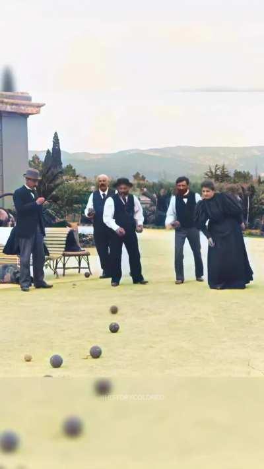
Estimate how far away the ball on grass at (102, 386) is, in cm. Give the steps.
Edge pixels: (93, 387), (111, 387)
Real size ≈ 12.0 cm
Size in pixels = 111 - 93 = 18 px
Focal length ≈ 900 px
Depth = focal length × real size / size in pixels = 900 × 12.0 / 18 = 600.0 cm
